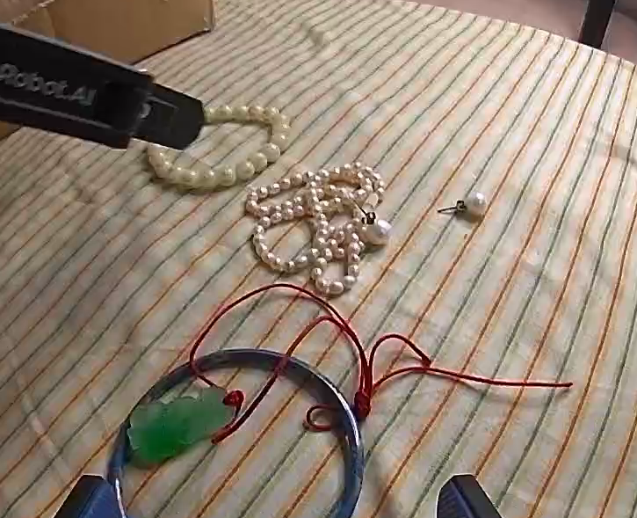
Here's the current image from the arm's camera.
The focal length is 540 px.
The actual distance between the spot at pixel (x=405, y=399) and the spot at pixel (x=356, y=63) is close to 18.9 cm.
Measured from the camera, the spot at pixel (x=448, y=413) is 14.3 cm away.
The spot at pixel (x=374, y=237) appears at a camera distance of 18.3 cm.
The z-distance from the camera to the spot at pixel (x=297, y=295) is 17.1 cm.
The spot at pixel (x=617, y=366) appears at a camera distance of 14.9 cm.
